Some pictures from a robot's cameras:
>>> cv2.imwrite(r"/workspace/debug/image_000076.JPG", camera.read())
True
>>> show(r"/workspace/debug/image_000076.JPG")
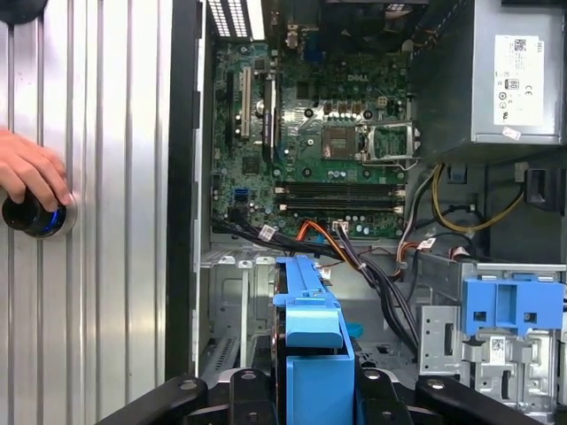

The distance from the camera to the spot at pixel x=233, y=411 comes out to 0.088 m.
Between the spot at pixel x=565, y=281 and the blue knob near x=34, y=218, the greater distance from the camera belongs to the blue knob near x=34, y=218.
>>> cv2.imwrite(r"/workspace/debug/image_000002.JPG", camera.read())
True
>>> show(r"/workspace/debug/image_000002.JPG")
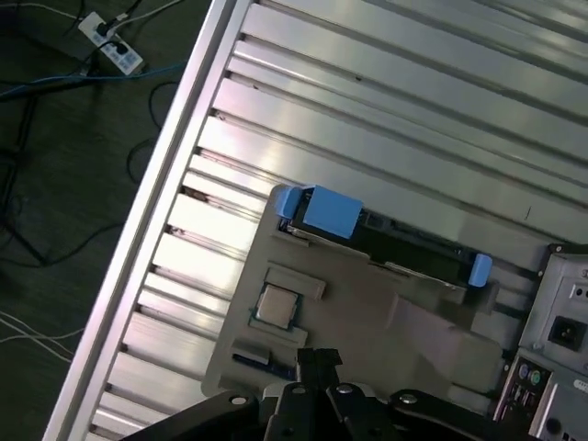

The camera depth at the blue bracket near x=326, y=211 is 0.188 m.
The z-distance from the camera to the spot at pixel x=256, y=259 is 0.337 m.
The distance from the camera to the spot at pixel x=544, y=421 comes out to 0.278 m.
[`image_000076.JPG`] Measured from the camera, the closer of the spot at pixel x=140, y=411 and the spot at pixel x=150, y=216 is the spot at pixel x=140, y=411.
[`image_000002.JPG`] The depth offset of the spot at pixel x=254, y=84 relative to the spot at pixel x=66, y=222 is -0.825 m.
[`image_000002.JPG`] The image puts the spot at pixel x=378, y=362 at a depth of 0.334 m.
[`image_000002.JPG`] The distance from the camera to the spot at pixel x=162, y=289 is 0.345 m.
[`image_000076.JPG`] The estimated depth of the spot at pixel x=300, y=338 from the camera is 0.111 m.
